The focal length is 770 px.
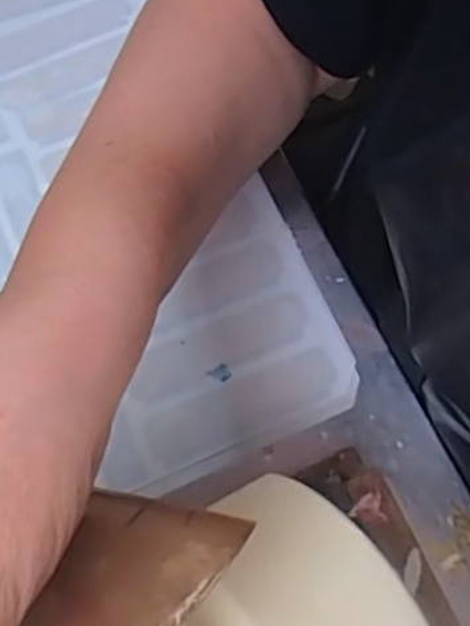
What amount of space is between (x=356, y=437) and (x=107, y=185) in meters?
0.203

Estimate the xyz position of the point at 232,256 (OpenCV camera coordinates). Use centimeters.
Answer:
(-0.2, -3.0, 39.8)

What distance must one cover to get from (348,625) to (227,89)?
17.9 centimetres

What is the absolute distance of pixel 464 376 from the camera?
0.991 ft

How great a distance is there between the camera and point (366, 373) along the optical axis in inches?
15.40

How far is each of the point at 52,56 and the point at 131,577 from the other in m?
0.305

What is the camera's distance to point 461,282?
0.284 metres

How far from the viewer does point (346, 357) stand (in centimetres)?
39.2

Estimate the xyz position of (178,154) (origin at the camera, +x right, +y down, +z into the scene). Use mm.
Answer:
(-19, -53, 253)

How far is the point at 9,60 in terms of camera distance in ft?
1.344

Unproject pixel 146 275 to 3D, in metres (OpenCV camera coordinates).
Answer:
(-0.026, -0.011, 0.221)

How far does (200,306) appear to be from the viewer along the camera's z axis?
1.274ft

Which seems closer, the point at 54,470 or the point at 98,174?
the point at 54,470

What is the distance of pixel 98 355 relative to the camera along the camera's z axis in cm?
20.3

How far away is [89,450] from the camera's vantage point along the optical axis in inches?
7.82

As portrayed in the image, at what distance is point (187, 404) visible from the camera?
1.236ft

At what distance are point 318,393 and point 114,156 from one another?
0.611ft

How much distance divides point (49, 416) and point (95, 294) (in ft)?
0.117

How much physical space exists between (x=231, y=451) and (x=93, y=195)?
7.14 inches
